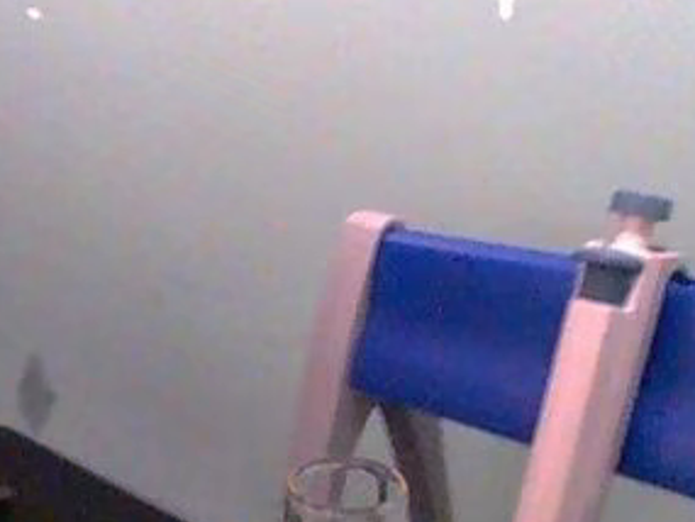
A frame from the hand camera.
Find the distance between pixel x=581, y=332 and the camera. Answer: The camera is 297mm from pixel x=581, y=332.
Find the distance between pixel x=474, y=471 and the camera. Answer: The camera is 516mm from pixel x=474, y=471.
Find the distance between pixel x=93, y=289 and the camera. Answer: The camera is 751mm from pixel x=93, y=289.
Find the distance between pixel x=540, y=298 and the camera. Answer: The camera is 345mm from pixel x=540, y=298.
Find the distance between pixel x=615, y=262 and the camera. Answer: The camera is 291mm from pixel x=615, y=262.
